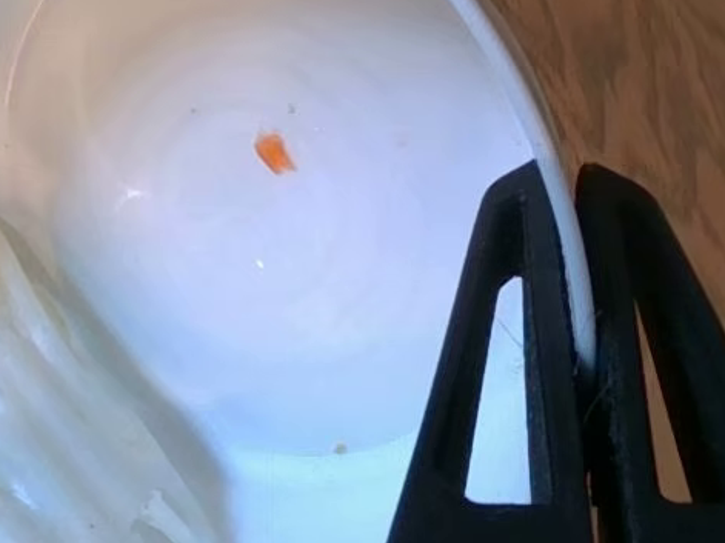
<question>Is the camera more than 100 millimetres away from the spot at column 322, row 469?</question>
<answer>yes</answer>
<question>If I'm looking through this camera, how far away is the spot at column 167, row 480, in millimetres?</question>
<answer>Maybe 185 millimetres.</answer>
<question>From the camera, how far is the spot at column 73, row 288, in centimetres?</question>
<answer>Maybe 19.2 centimetres.</answer>
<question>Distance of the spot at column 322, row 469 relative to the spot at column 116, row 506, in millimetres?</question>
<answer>~36 millimetres</answer>
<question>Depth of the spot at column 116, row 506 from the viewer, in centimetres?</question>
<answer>Roughly 18.2 centimetres from the viewpoint.</answer>
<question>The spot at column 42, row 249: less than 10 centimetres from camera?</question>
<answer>no</answer>
